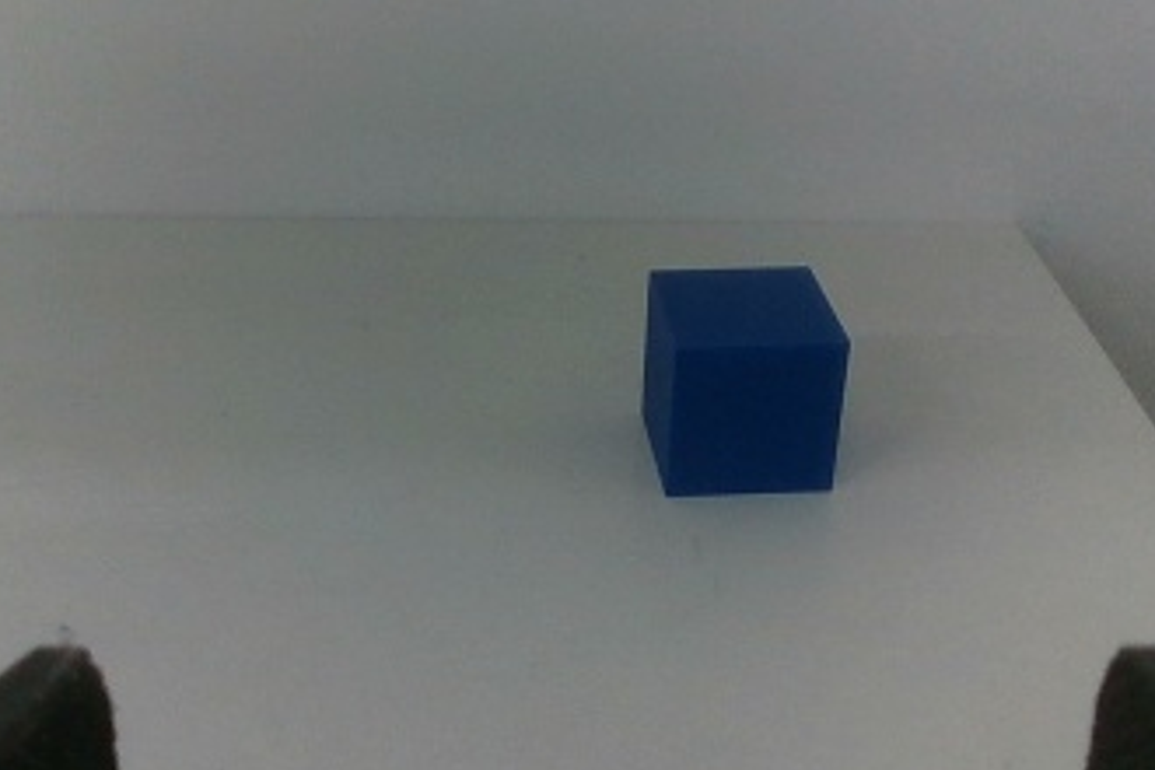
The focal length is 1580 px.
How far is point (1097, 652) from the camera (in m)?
0.415
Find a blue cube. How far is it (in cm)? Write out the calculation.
Position in the image: (747, 348)
Edges: (747, 271), (747, 491)
Apparent size = 491 − 271 = 220 px
Real size ≈ 6.7 cm
Depth = focal length × real size / apparent size = 1580 × 6.7 / 220 = 48.1 cm
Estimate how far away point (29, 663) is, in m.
0.112
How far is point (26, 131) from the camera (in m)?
0.639
